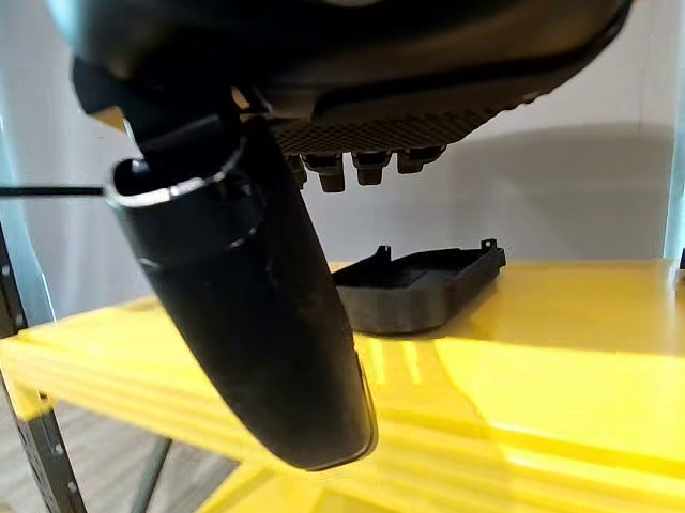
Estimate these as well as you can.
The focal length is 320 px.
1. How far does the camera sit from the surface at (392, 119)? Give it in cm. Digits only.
7.0
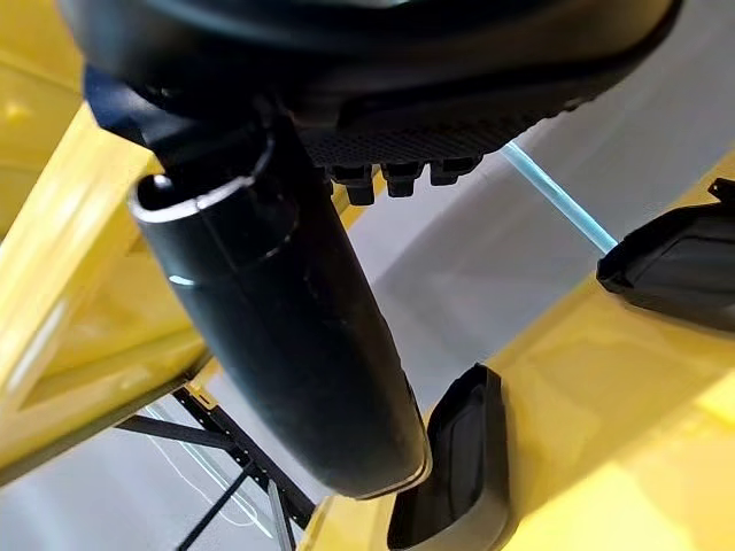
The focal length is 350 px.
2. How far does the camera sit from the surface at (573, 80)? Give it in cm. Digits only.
5.0
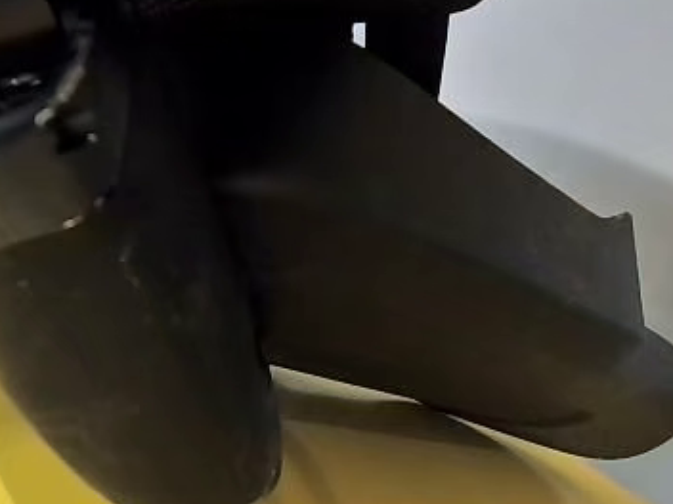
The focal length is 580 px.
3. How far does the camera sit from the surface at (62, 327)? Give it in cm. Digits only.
6.2
